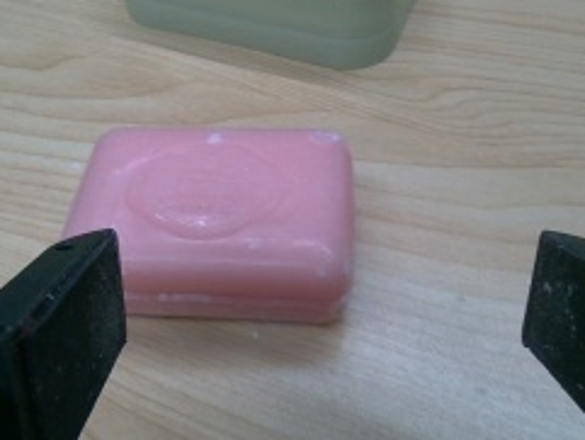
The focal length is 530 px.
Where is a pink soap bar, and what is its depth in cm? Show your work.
Position in the image: (222, 202)
Edge pixels: (66, 226), (350, 226)
Apparent span = 350 − 66 = 284 px
Real span ≈ 7.6 cm
Depth = focal length × real span ÷ apparent span = 530 × 7.6 ÷ 284 = 14.2 cm
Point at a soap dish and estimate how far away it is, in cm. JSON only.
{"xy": [304, 3], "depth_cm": 19.3}
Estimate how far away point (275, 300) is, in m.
0.135
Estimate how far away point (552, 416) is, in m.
0.133
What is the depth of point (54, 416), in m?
0.070
